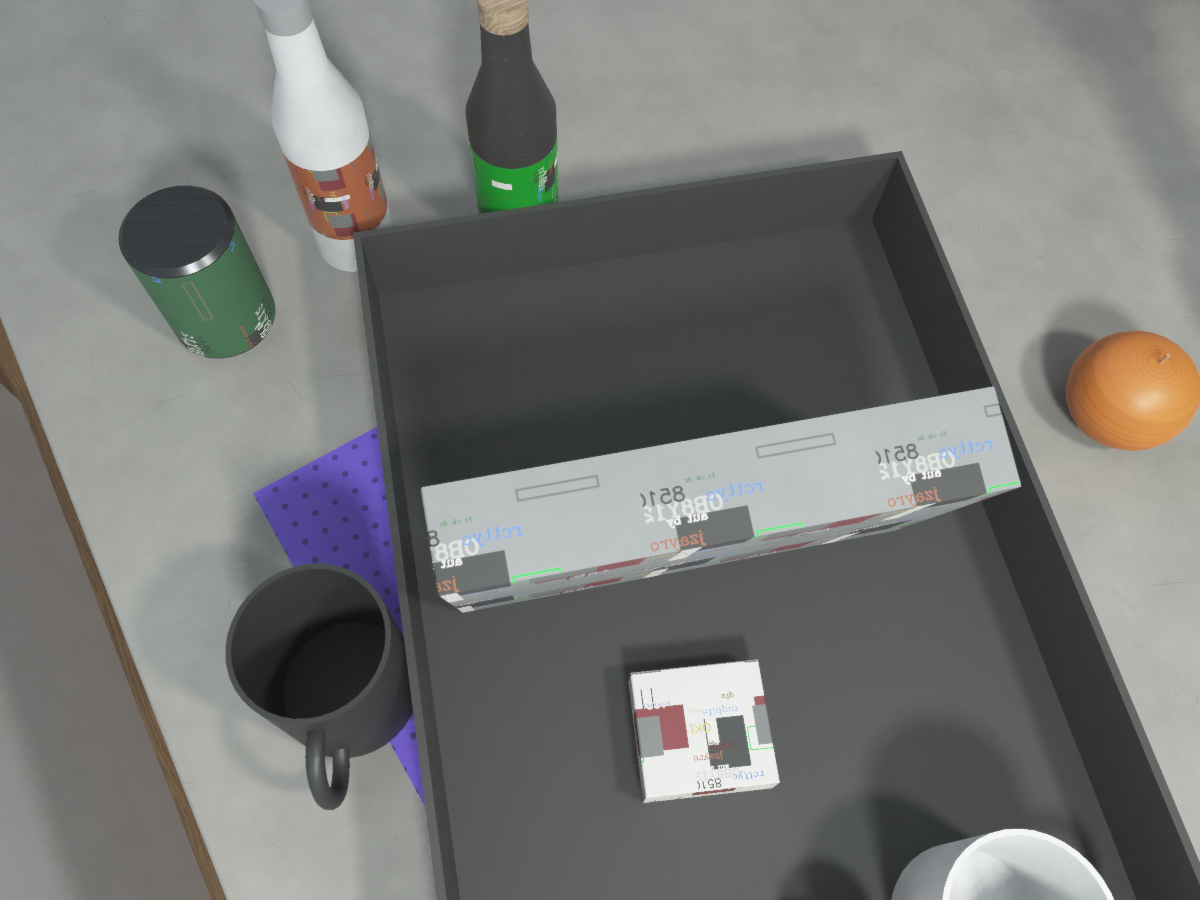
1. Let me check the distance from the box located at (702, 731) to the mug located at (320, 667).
My estimate is 24.4 cm.
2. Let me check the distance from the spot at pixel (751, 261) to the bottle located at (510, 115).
My estimate is 23.5 cm.
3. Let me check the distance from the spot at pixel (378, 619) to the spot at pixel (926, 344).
My estimate is 43.6 cm.
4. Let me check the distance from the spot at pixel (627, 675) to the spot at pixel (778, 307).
My estimate is 30.3 cm.
